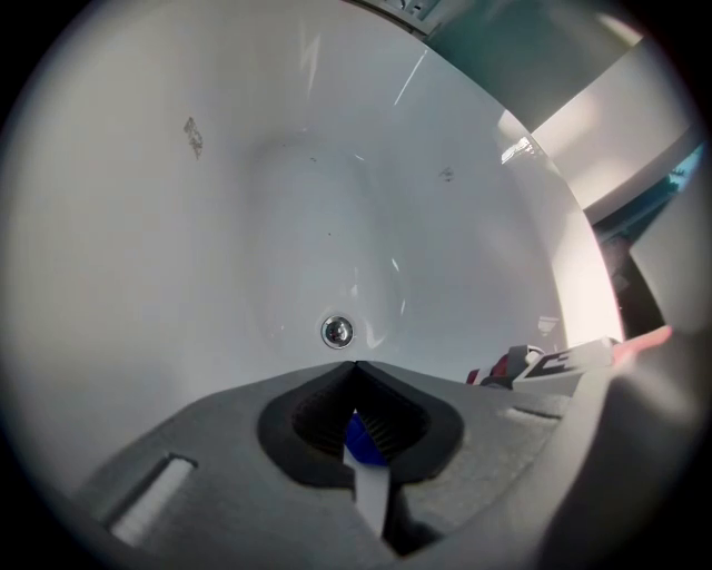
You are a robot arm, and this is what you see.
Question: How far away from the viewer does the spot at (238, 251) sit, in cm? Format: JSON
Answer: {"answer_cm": 31.1}

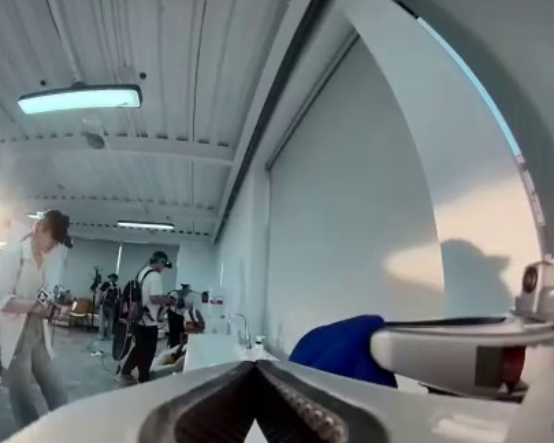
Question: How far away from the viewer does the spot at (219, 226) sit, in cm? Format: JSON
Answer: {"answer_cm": 378.9}

